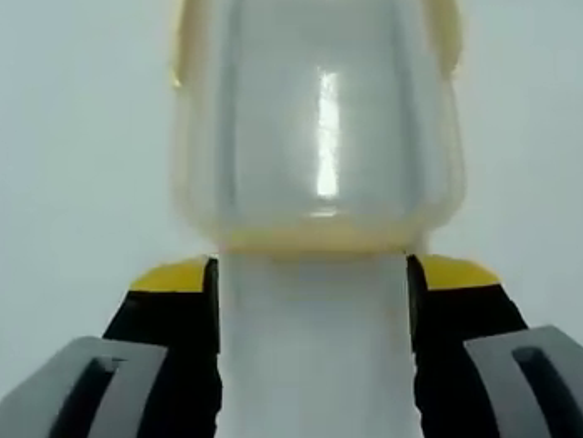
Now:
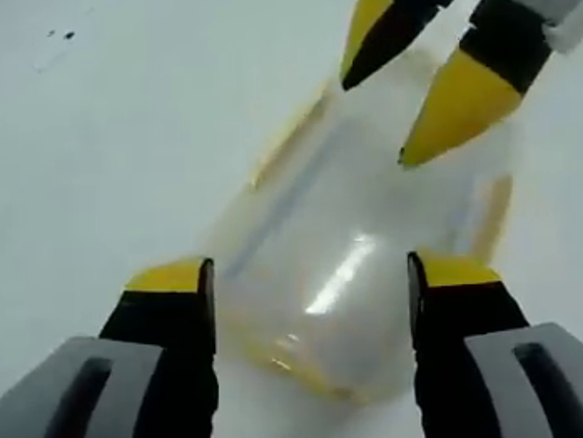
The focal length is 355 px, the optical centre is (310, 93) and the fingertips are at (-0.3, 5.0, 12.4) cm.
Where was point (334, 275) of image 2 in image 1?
[320, 128]
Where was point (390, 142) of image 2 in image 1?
out of view
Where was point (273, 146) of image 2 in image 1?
[175, 28]
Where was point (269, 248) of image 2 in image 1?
[242, 141]
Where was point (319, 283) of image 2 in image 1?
[312, 150]
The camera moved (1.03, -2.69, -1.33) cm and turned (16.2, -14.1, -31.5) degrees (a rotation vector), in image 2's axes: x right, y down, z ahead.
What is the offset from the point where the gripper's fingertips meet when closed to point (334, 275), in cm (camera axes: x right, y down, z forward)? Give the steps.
In image 1: (320, 128)
Lens distortion: too large to triangulate
Depth by eye: about 19.4 cm
Right of the camera: about 1.5 cm
Down from the camera: about 10.9 cm
Offset = (right, down, depth) - fingertips = (1.5, 10.9, 19.4) - (-0.3, 5.0, 12.4) = (1.8, 5.9, 7.0) cm
Is that point where the fingertips would close? no
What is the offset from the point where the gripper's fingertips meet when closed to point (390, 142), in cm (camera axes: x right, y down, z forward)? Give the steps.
In image 1: out of view, so can't triangulate
Depth by eye: about 25.1 cm
Right of the camera: about 5.8 cm
Down from the camera: about 3.6 cm
Offset = (right, down, depth) - fingertips = (5.8, 3.6, 25.1) - (-0.3, 5.0, 12.4) = (6.1, -1.4, 12.7) cm
Is that point where the fingertips would close? no
